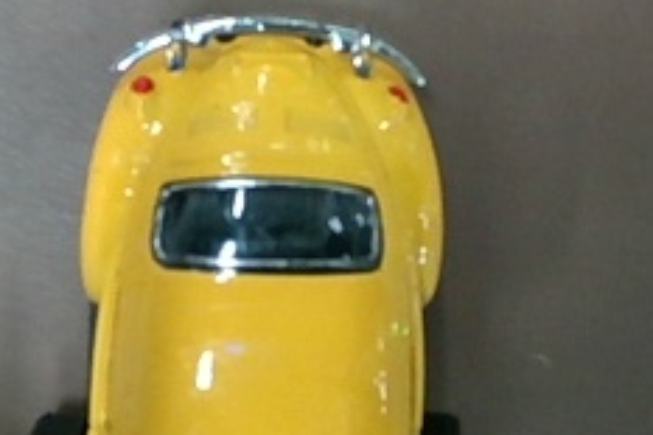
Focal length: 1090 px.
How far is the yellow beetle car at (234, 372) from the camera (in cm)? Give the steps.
Actual size ≈ 3.9 cm
Endpoints: (94, 367), (421, 379)
Size in pixels = sqrt((421 - 94)^2 + (379 - 367)^2) = 327 px
Depth = focal length * actual size / size in pixels = 1090 * 3.9 / 327 = 13.0 cm
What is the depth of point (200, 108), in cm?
13.3
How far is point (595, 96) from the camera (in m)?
0.159
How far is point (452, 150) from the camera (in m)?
0.157
